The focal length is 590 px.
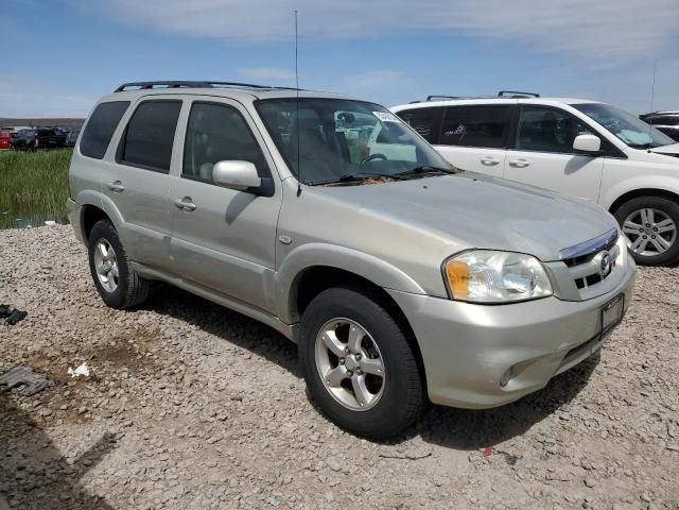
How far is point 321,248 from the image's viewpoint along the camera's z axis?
122 inches

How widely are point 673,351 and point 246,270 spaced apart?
306 cm

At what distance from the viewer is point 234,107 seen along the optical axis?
3.87m

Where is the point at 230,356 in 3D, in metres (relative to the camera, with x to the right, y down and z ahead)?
(-0.79, 0.73, 4.30)

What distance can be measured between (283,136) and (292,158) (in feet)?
0.68

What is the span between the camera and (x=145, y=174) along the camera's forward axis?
4.43 m

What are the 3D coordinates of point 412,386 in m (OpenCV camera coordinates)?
(0.35, 0.63, 2.86)

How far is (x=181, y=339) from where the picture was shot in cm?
462

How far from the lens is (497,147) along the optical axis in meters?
7.34

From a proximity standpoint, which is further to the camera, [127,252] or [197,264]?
[127,252]

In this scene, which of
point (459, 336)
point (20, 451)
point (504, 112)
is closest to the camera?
point (459, 336)

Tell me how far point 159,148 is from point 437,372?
2769 mm

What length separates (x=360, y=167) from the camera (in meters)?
3.73

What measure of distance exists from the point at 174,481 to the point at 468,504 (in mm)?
1412

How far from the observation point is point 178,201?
13.3ft

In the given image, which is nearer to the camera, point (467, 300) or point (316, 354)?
point (467, 300)

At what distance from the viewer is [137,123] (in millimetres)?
4703

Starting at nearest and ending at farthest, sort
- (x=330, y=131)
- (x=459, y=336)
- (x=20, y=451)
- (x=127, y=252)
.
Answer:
(x=459, y=336), (x=20, y=451), (x=330, y=131), (x=127, y=252)

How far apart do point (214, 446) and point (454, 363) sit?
140 cm

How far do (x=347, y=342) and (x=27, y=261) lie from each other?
5.46 m

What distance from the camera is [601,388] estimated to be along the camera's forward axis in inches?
146

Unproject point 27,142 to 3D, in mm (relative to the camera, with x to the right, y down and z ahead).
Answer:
(-16926, -6063, 32188)

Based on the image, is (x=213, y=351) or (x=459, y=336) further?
(x=213, y=351)
